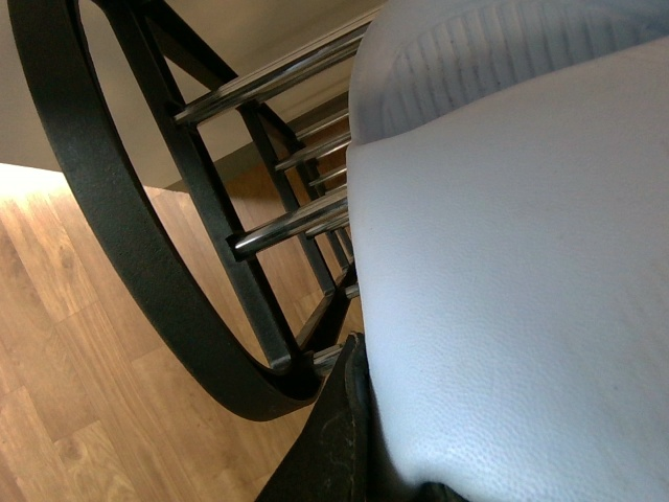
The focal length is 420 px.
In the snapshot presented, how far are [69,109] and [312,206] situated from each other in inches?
3.29

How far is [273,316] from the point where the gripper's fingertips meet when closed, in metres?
0.07

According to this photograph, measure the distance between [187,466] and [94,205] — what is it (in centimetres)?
77.9

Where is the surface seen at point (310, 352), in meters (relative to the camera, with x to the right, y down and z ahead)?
(-0.010, 0.042, 0.184)

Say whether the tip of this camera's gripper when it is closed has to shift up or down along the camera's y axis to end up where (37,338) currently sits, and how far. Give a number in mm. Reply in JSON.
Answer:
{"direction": "down", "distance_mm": 123}

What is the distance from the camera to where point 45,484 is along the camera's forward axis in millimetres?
763

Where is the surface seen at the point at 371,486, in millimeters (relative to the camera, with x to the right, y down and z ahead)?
(6, 35, 64)

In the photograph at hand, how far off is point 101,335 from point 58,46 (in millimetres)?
728

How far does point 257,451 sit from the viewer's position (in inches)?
28.98

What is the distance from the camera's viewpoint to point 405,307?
0.07 metres

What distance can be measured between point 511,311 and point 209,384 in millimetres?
97

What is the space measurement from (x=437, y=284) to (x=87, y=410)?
0.86m

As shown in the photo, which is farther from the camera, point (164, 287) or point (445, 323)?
point (164, 287)

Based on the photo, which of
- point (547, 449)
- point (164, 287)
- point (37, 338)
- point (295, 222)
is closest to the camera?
point (547, 449)

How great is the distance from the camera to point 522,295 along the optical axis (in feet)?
0.20

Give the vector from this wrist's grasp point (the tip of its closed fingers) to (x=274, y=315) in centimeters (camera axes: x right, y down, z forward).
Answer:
(-3.3, 0.2, 6.8)

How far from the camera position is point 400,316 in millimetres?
70

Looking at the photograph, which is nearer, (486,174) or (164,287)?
(486,174)

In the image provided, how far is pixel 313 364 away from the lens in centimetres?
17.6

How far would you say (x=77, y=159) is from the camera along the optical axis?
10.9 centimetres

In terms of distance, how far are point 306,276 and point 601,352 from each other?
0.63 m

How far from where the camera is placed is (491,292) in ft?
0.21

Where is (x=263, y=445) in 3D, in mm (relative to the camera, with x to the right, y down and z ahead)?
(-125, 331, 733)

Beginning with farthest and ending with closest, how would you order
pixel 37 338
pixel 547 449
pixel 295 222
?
1. pixel 37 338
2. pixel 295 222
3. pixel 547 449

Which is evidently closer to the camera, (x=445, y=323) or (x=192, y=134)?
(x=445, y=323)

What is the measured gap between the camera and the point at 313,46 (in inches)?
6.28

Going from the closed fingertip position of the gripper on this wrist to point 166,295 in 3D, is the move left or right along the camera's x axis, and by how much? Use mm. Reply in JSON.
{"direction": "left", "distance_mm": 56}
